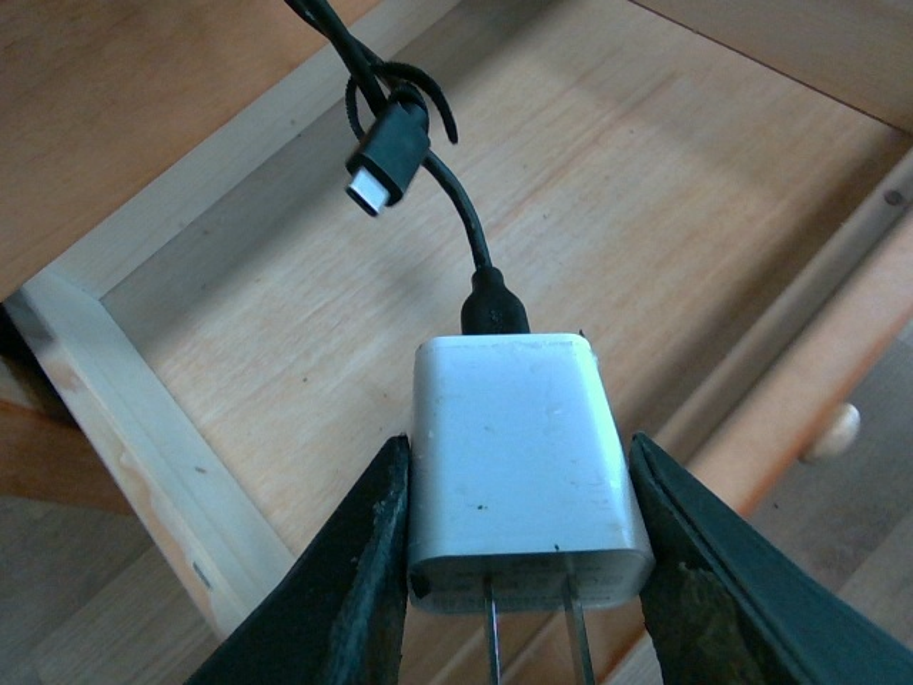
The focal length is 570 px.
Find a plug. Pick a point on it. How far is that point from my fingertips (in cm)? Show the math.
Where the fingertips would meet: at (506, 470), depth ~ 10.2 cm
Plug: at (528, 524), depth ~ 8.0 cm
Forward = object depth - fingertip depth = 8.0 - 10.2 = -2.2 cm
Right of the fingertips ~ 0.1 cm
Down from the fingertips ~ 0.3 cm
Distance = sqrt(forward**2 + right**2 + down**2) = sqrt((-2.2)**2 + 0.1**2 + 0.3**2) = 2.2 cm
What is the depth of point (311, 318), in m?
0.289
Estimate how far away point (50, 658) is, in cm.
55.2
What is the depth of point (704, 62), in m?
0.313
